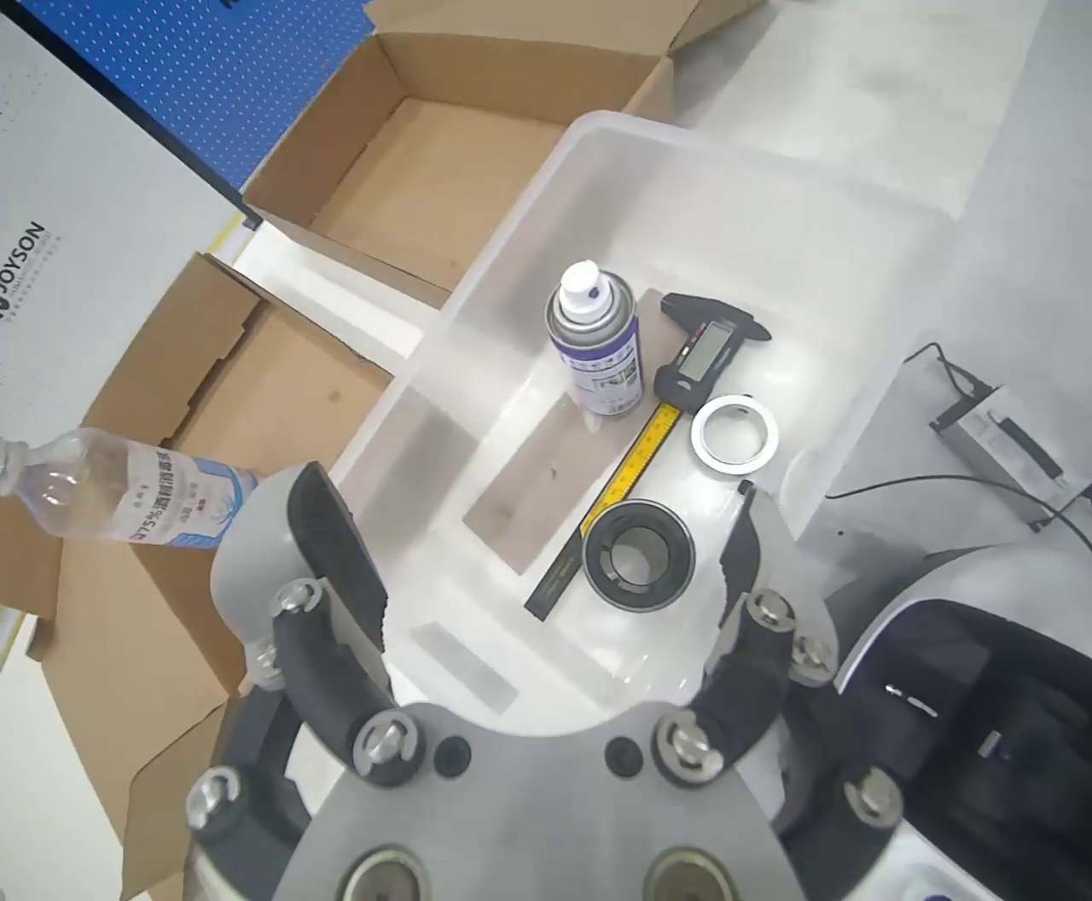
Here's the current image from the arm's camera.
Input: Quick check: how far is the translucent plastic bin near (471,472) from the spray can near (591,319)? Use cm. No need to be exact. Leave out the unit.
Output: 15
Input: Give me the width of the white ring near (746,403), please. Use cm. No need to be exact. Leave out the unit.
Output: 5
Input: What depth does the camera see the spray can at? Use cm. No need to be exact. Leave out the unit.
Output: 18
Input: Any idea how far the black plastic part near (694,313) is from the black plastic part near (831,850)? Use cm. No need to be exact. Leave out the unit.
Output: 27
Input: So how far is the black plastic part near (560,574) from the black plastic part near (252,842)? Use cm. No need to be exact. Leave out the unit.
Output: 21
